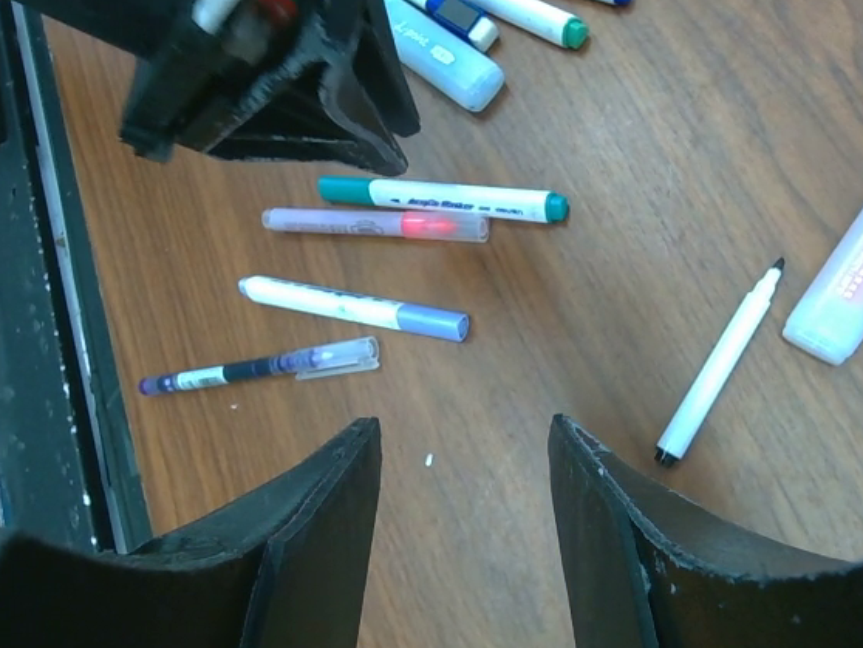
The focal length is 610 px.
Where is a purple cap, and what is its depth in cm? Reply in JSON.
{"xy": [422, 320], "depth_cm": 26.5}
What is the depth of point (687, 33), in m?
0.252
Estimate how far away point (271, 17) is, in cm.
13.2
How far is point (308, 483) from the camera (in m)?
0.099
